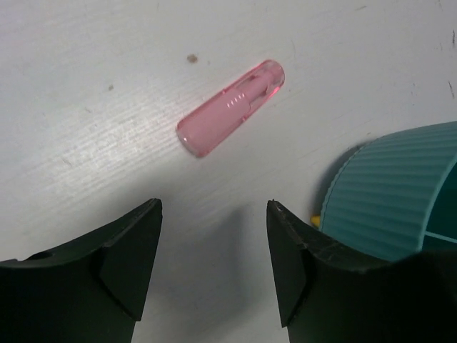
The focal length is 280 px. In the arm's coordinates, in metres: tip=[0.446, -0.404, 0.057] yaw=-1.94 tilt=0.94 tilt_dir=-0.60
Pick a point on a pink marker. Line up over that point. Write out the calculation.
Pink marker: at (213, 121)
Going straight down, the gripper lands at: (198, 200)
Offset right in the image: about 0.008 m
Offset up in the image: about 0.051 m
Image right, in the arm's axes = (cos(yaw), sin(yaw)) = (cos(-1.94), sin(-1.94)) = (-0.361, -0.933)
Image up, in the arm's axes = (-sin(yaw), cos(yaw)) = (0.933, -0.361)
Move = offset right * image right + offset up * image up = 0.008 * (-0.361, -0.933) + 0.051 * (0.933, -0.361) = (0.045, -0.026) m
New position = tip + move = (0.446, -0.404) + (0.045, -0.026) = (0.491, -0.430) m
Distance to move = sqrt(0.045^2 + (-0.026)^2) = 0.052 m
Lined up to begin with (within 0.02 m)? 0.052 >= 0.02, so no
